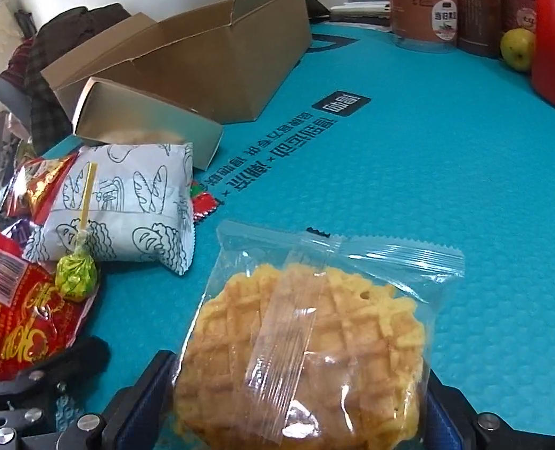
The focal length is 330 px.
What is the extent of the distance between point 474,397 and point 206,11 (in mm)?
523

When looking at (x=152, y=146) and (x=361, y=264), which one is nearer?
(x=361, y=264)

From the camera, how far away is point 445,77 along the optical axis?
271mm

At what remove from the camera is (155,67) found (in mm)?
238

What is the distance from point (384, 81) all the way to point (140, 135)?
21.9 centimetres

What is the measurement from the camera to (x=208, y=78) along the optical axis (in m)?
0.243

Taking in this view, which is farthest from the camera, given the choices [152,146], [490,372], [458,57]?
[458,57]

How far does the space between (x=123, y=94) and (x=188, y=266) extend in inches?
4.40

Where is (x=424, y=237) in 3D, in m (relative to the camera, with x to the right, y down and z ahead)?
(0.072, 0.005, 0.151)

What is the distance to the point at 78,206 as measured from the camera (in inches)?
6.19

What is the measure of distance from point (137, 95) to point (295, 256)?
0.469 ft

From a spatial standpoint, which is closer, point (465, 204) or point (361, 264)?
point (361, 264)

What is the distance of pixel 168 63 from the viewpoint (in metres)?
0.233

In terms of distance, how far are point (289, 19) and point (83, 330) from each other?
13.67 inches

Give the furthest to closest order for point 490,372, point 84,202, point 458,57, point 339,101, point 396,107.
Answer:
point 458,57, point 339,101, point 396,107, point 84,202, point 490,372

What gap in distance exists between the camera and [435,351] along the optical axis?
0.111m

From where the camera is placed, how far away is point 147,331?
0.149 m

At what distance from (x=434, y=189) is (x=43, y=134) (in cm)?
89.1

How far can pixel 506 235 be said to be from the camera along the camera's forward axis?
0.455ft

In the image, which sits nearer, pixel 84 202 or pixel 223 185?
pixel 84 202

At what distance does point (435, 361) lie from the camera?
4.28 inches

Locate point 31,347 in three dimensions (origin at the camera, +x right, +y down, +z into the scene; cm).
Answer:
(-12.9, 5.8, 12.5)

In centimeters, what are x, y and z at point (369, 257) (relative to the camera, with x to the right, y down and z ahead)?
(3.4, 1.2, 11.6)
